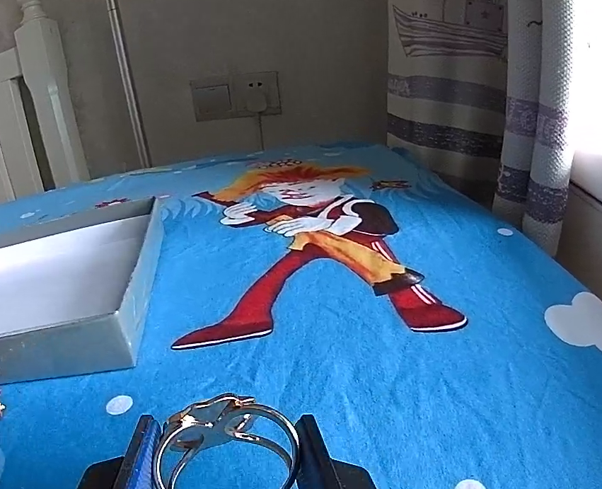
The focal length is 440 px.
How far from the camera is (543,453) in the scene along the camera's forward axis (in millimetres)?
134

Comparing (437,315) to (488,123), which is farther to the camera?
(488,123)

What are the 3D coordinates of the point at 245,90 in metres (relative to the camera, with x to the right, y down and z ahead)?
(-0.100, -0.309, 0.829)

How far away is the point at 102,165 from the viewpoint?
0.89 m

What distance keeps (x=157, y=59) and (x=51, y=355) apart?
30.68 inches

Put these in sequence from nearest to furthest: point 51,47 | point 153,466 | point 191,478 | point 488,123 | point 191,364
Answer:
point 153,466
point 191,478
point 191,364
point 488,123
point 51,47

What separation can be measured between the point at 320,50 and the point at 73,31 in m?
0.52

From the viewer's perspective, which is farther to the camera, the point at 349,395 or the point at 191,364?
the point at 191,364

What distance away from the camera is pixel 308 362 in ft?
0.63

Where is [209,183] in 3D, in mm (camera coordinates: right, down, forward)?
(-97, -68, 467)

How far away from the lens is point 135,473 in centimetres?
8.0

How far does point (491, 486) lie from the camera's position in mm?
125

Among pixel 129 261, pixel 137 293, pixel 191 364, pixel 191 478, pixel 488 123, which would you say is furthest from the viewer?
pixel 488 123

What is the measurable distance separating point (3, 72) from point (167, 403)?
3.082 ft

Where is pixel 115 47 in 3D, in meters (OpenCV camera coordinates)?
(-0.323, -0.385, 0.710)

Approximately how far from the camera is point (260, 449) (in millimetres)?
148

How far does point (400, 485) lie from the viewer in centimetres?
13.0

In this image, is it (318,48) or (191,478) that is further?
(318,48)

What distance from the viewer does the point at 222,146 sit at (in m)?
0.88

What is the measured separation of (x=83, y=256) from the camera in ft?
1.02

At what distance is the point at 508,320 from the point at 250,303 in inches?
5.60

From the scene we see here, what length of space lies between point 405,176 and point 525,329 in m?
0.27

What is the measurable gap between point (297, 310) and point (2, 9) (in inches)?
40.32
